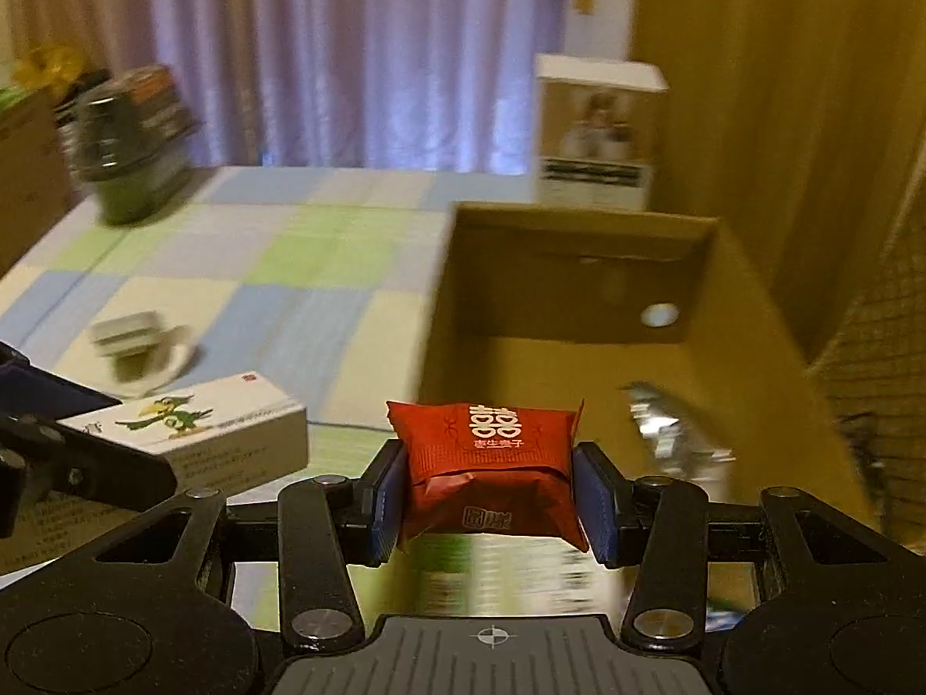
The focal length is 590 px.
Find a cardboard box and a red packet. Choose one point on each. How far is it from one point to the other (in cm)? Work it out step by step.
Cardboard box: at (576, 251), depth ≈ 45.6 cm
Red packet: at (489, 471), depth ≈ 13.3 cm
Gap in the image plane ≈ 11.1 cm
Depth gap = 45.6 − 13.3 = 32.3 cm
Straight-line distance = √(gap in the image plane² + depth gap²) = √(11.1² + 32.3²) = 34.2 cm
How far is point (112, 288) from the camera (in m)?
0.549
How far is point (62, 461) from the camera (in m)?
0.114
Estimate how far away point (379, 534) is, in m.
0.099
